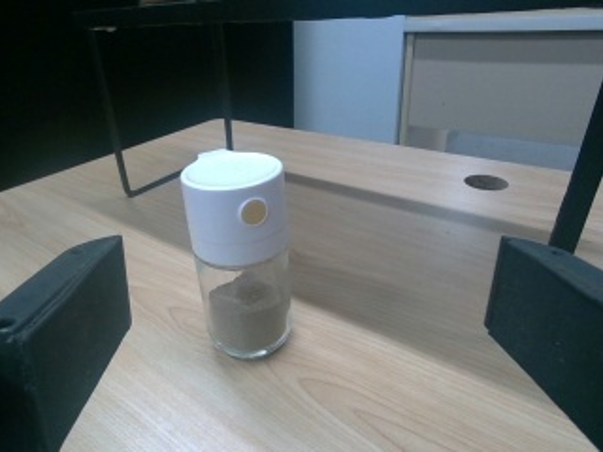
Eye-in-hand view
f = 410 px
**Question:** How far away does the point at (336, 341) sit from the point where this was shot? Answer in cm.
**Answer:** 37 cm.

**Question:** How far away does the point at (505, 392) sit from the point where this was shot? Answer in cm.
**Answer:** 32 cm.

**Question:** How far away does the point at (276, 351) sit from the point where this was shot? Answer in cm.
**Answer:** 37 cm.

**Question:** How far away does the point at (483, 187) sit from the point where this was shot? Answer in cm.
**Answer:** 66 cm.

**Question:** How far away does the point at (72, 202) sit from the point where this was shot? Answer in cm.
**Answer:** 66 cm.

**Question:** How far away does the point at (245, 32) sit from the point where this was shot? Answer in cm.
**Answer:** 146 cm.

